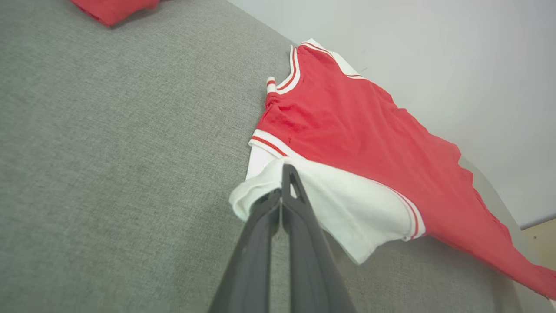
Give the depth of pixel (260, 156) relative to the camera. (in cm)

18.5 centimetres

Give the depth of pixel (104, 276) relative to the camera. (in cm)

10.5 centimetres

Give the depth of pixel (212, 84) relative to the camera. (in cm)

20.6 centimetres

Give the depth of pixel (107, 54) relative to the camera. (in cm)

17.1 centimetres

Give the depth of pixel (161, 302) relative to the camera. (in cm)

11.2 centimetres

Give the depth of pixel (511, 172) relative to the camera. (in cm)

79.4 centimetres

